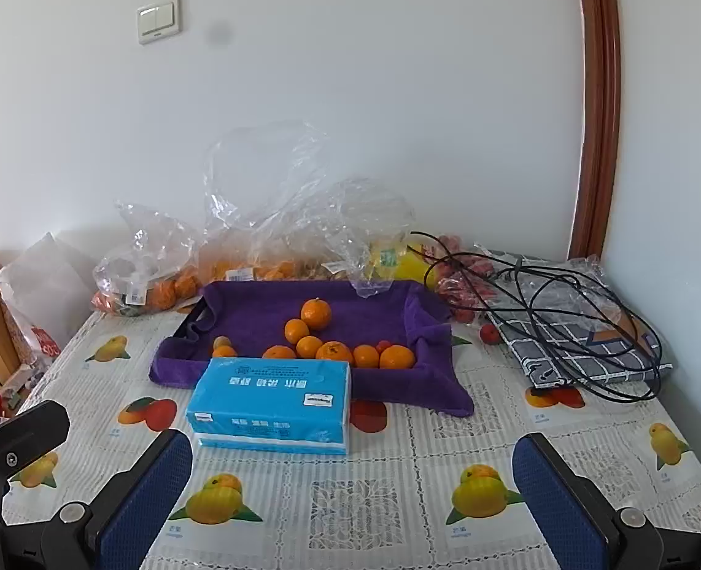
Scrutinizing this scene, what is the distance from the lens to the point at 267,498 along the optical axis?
0.297 m

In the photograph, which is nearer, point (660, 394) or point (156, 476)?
point (156, 476)

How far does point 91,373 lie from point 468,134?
73.0 centimetres

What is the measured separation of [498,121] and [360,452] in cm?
59.1

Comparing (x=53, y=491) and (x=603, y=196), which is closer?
(x=53, y=491)

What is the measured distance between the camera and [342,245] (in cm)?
52.2

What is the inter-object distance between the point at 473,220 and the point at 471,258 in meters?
0.133

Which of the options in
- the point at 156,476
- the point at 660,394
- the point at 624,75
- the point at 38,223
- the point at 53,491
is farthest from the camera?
the point at 38,223

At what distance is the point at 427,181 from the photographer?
662 mm

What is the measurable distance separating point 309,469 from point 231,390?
10.6cm

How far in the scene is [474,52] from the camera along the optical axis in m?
0.549

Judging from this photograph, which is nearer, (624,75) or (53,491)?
(53,491)

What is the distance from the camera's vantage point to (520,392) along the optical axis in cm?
39.5

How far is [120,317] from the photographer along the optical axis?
58.3 cm

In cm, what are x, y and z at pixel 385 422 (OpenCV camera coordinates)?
(3.7, 14.4, 37.6)

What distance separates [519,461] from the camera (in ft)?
0.329

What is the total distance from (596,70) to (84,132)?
0.987 metres

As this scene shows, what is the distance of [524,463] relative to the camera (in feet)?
0.319

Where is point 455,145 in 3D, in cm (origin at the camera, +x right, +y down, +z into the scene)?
(18.6, -25.4, 63.0)

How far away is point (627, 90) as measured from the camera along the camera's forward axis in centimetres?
47.8

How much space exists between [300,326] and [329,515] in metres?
0.257

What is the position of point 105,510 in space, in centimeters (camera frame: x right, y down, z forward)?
(-5.7, 5.0, 6.2)

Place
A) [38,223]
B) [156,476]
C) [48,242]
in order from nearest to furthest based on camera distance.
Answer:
[156,476] < [48,242] < [38,223]
